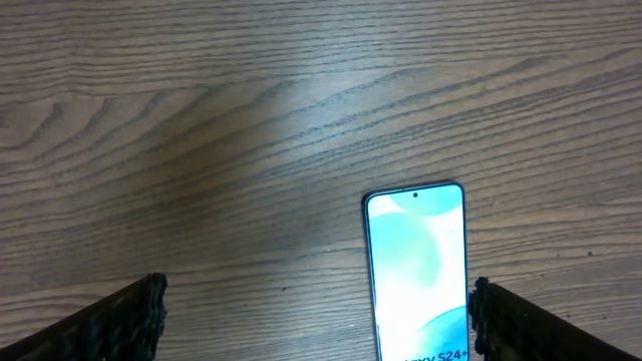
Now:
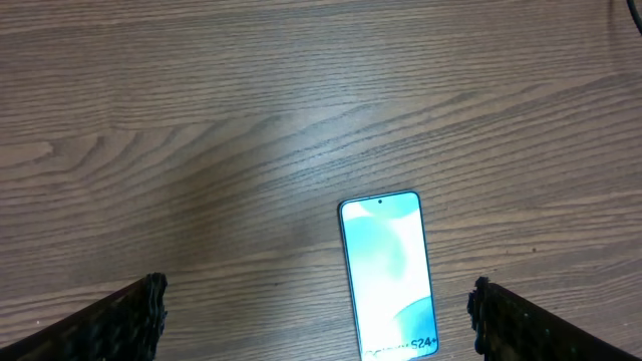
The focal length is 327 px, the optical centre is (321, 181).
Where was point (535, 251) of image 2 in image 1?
[591, 254]
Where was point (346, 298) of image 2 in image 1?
[366, 305]
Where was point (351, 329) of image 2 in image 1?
[370, 338]
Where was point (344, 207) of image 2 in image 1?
[371, 200]
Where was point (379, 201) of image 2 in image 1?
[414, 194]
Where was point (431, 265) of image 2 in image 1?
[469, 269]
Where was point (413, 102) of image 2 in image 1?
[466, 68]
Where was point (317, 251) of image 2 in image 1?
[334, 251]
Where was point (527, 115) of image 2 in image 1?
[606, 90]
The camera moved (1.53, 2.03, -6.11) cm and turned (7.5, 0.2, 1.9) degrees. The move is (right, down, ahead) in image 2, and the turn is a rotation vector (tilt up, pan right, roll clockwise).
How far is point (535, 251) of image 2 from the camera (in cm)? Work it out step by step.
Same point in image 1: (591, 254)
Lens distortion: small
With the camera's turn undone = (591, 254) rotated by (-7.5, -0.2, -1.9) degrees = (602, 291)
Shift in x = 602 - 535 = 67 px
Pixels from centre = 602 - 321 = 281 px
Depth = (focal length * move right - pixels from centre * move ahead) / shift = (327 * 1.53 - 281 * (-6.11)) / 67 = (500.31 - (-1716.91)) / 67 = 2217.22 / 67 = 33.1 cm
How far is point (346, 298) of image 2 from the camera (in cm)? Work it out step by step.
Same point in image 1: (366, 305)
Lens distortion: small
With the camera's turn undone = (366, 305) rotated by (-7.5, -0.2, -1.9) degrees = (373, 355)
Shift in y = 355 - 298 = 57 px
Pixels from centre = 355 - 181 = 174 px
Depth = (focal length * move down - pixels from centre * move ahead) / shift = (327 * 2.03 - 174 * (-6.11)) / 57 = (663.81 - (-1063.14)) / 57 = 1726.95 / 57 = 30.3 cm
